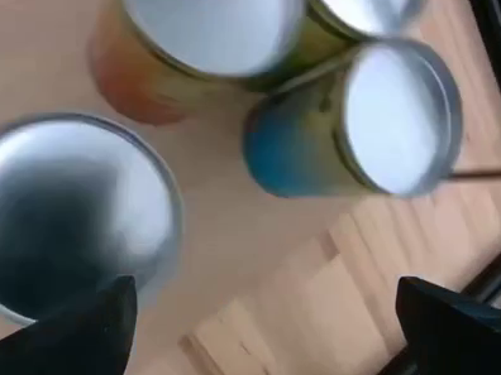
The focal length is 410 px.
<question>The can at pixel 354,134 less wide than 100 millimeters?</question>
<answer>yes</answer>
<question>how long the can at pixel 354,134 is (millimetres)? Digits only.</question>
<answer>111</answer>
